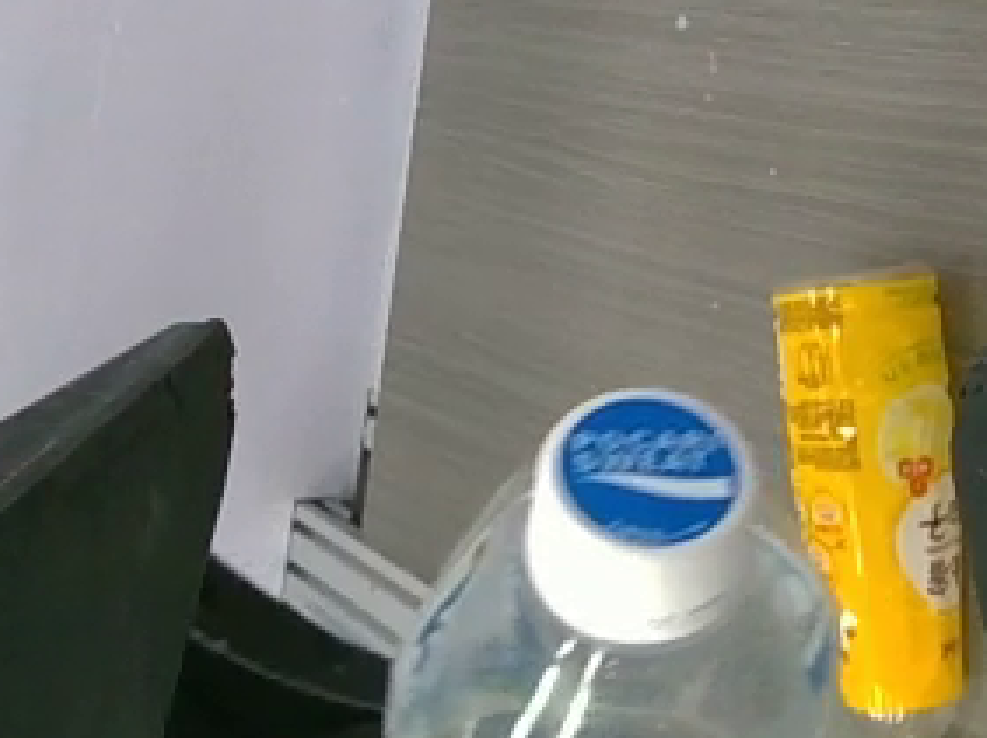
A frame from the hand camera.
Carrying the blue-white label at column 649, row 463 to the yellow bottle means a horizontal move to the right in the frame.
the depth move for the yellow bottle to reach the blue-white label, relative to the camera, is closer
